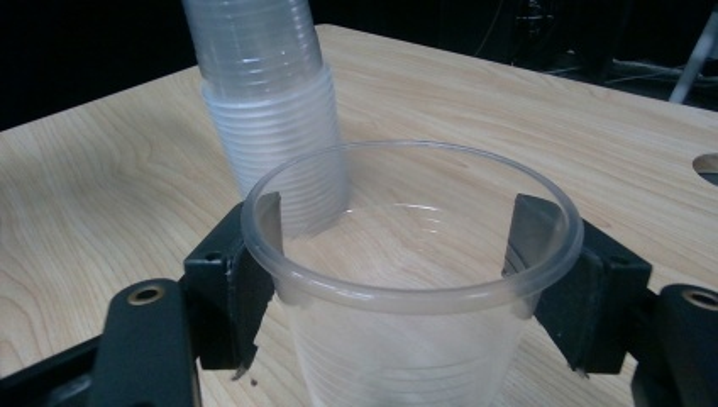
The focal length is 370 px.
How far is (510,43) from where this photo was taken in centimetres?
142.3

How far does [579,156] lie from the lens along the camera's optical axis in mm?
269

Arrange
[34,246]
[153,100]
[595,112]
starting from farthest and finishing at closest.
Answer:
[153,100] > [595,112] > [34,246]

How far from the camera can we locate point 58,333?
19.2cm

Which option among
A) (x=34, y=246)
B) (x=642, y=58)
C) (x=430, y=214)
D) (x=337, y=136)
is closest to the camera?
(x=430, y=214)

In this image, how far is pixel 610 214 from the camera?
22.3 centimetres

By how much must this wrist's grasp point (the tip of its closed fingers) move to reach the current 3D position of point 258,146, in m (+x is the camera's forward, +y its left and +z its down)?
(0.076, 0.060, -0.038)

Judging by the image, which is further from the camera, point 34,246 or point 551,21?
point 551,21

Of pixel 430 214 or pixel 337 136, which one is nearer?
pixel 430 214

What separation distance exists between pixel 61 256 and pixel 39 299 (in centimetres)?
3.4

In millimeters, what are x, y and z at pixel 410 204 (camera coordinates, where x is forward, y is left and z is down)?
(101, -15, 0)

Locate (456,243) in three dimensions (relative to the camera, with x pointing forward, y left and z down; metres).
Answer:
(0.099, -0.027, 0.010)

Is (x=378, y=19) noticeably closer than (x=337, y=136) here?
No

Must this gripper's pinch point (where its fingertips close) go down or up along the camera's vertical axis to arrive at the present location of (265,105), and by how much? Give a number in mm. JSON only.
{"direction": "up", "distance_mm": 55}

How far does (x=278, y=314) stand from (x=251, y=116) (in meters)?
0.10

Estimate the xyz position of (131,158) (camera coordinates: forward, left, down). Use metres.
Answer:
(0.325, 0.201, -0.041)

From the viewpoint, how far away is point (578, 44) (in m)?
1.64

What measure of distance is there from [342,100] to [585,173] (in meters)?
0.23

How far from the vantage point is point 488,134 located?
30.2 cm

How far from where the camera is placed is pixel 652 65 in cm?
153.9

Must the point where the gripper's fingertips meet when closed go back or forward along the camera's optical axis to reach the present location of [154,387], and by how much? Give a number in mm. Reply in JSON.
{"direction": "back", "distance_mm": 69}

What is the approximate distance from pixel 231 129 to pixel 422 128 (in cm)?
18.1

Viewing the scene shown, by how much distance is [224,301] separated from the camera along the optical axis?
63 millimetres

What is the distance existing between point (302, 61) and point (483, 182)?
12.0 cm

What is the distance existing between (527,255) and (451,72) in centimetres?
36.6

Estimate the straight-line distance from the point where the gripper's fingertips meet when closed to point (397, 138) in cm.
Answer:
21.0

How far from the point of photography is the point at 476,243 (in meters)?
0.10
